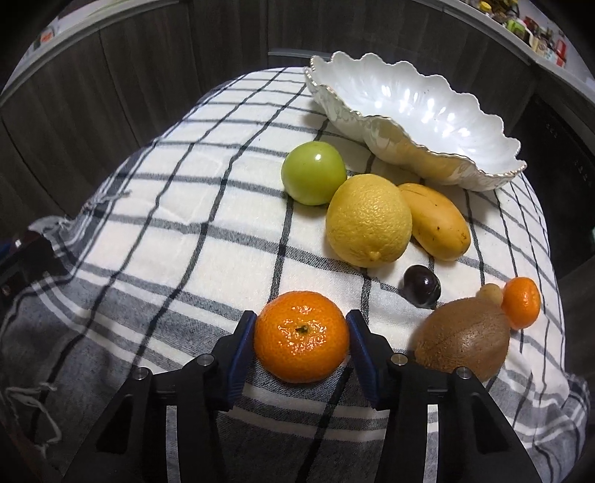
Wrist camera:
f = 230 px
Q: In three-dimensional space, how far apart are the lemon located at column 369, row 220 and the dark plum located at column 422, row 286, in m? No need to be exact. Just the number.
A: 0.06
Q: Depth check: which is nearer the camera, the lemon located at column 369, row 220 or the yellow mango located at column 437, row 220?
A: lemon
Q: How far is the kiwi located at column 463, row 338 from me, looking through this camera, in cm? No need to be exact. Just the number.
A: 9
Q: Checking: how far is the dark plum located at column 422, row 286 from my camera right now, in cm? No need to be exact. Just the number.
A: 13
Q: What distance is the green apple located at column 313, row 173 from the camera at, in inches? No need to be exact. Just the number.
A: 6
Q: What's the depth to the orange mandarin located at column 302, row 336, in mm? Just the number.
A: 94
